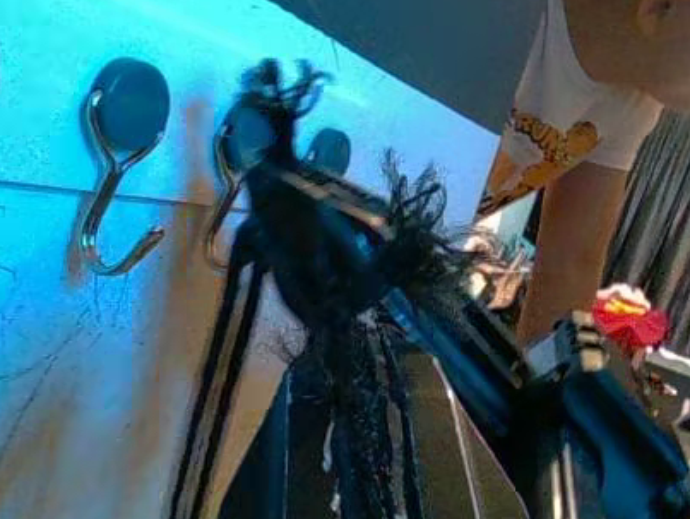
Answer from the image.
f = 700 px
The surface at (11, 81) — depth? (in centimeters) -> approximately 11 cm
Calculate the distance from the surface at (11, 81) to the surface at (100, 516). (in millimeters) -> approximately 113 mm
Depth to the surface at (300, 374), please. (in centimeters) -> approximately 9 cm
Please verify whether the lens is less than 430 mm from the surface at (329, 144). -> yes
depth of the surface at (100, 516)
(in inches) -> approximately 7 in
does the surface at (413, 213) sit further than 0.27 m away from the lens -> no
